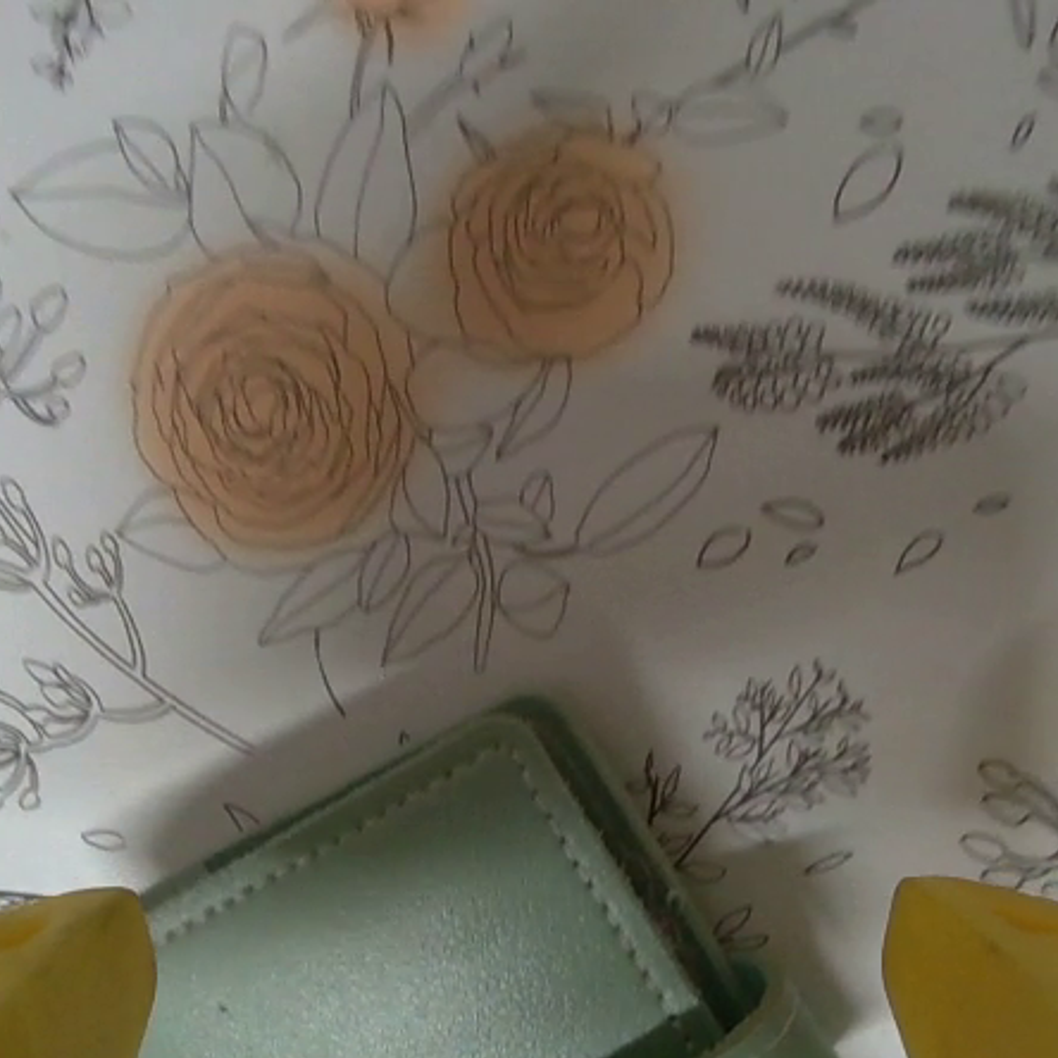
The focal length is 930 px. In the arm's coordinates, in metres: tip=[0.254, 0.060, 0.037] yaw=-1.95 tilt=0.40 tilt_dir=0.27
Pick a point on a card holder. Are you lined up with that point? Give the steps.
Card holder: pixel (461, 951)
Where the gripper would land: (539, 882)
Gap right in the picture: about -0.009 m
Gap up in the picture: about -0.009 m
Picture right, in the arm's axes = (cos(yaw), sin(yaw)) = (cos(-1.95), sin(-1.95)) = (-0.370, -0.929)
Picture up, in the arm's axes = (-sin(yaw), cos(yaw)) = (0.929, -0.370)
Move = gap right * picture right + gap up * picture up = -0.009 * (-0.370, -0.929) + (-0.009) * (0.929, -0.370) = (-0.005, 0.012) m
Target = tip + move = (0.254, 0.060) + (-0.005, 0.012) = (0.249, 0.072) m
Length of the move = sqrt((-0.005)^2 + 0.012^2) = 0.013 m
Lined up (within 0.02 m)? 0.013 < 0.02, so yes
